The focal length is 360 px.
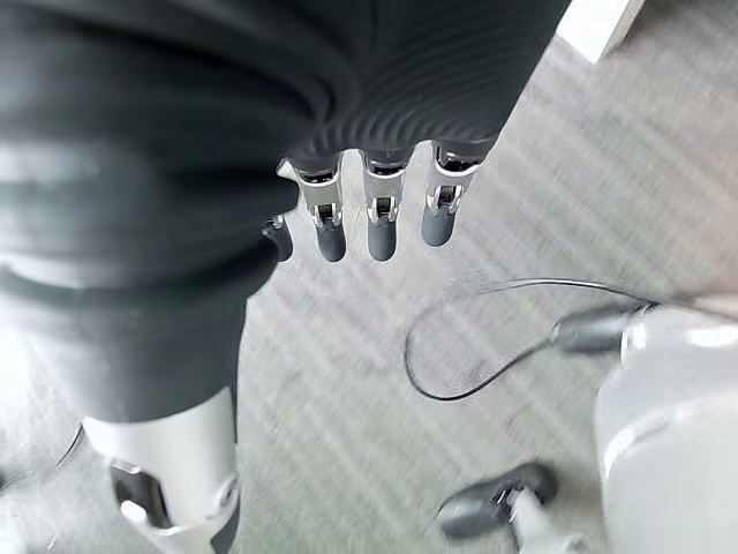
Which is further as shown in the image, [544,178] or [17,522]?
[17,522]

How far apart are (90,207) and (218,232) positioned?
1.7 centimetres

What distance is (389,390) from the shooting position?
0.641m

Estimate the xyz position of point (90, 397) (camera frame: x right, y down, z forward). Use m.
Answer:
(-0.046, 0.018, 0.064)

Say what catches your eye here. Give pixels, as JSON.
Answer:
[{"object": "floor", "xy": [601, 174]}]

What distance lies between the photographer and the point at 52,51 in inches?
1.57

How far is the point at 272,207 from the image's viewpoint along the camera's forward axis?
0.071 m

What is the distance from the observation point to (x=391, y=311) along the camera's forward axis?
644mm

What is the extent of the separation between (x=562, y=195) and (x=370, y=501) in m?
0.606

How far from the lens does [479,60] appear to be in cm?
7.2

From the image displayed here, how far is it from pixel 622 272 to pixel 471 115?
1.994 ft

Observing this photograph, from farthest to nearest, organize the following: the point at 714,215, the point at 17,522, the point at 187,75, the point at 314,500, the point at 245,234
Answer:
the point at 17,522
the point at 314,500
the point at 714,215
the point at 245,234
the point at 187,75

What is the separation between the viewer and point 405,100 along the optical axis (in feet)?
0.261

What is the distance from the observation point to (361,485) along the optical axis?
2.127 ft

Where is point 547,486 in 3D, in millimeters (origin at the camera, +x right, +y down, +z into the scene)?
(301, 294, 566)

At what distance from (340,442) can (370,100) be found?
2.164 ft

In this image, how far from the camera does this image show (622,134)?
1.869 ft

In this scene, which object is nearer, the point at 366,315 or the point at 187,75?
the point at 187,75
